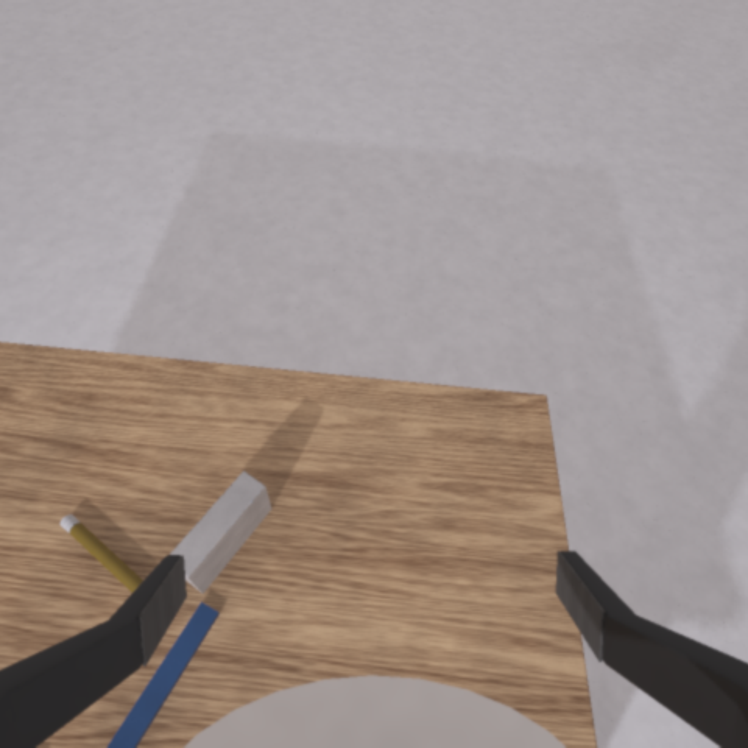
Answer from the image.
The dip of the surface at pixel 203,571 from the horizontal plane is 89 degrees.
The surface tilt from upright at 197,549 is 89 degrees.
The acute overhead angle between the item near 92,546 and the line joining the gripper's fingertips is 36 degrees.
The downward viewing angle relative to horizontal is 55 degrees.
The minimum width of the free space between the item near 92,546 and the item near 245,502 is 0.017m.
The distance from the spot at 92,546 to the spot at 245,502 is 0.116m.
